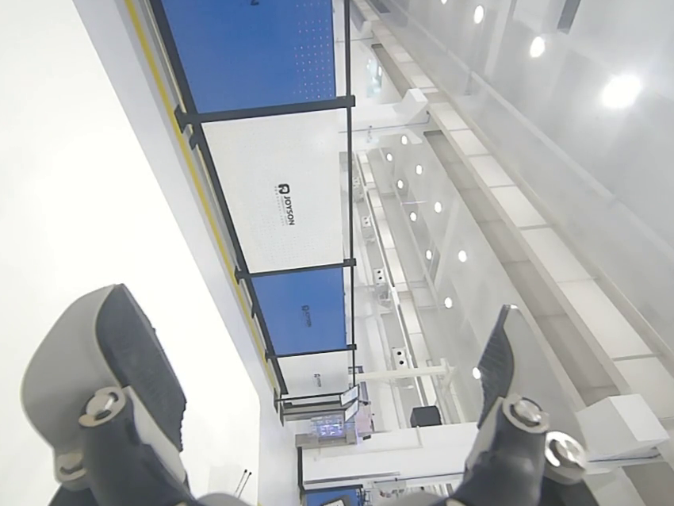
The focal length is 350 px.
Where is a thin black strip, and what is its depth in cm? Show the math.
Pixel: (337, 103)
Edge pixels: (184, 120), (355, 100)
Apparent size = √((355 − 184)² + (120 − 100)²) = 172 px
Real size ≈ 105.1 cm
Distance = focal length × real size / apparent size = 350 × 105.1 / 172 = 213.9 cm
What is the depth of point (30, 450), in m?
0.246
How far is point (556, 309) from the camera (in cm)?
369.1
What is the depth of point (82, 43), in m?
0.350
